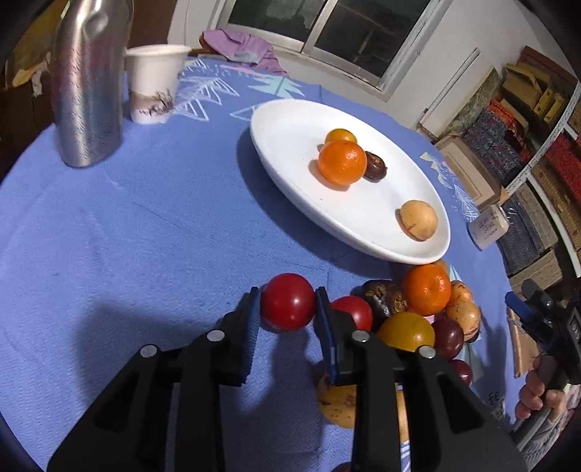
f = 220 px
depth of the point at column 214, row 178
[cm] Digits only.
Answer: 17.2
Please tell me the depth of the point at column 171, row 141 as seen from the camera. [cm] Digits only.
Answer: 18.0
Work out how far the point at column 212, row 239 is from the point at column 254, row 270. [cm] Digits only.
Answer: 3.5
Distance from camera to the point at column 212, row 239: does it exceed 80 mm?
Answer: Yes.
